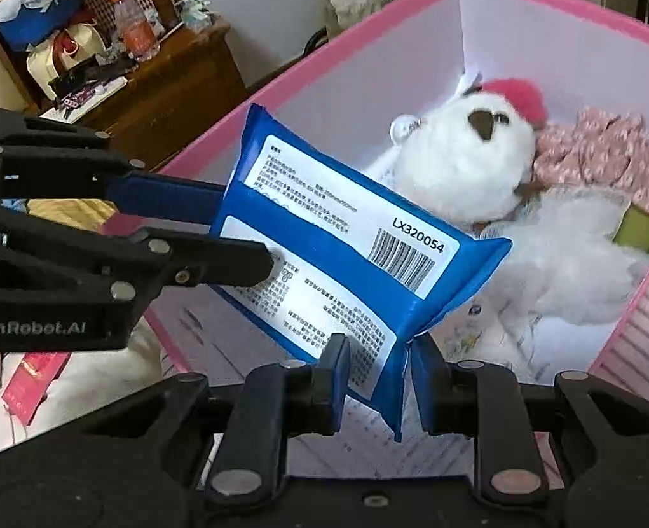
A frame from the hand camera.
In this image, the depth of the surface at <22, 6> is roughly 69.9 centimetres.
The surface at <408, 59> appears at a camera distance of 28.7 centimetres.
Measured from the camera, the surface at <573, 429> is 7.6 centimetres away.
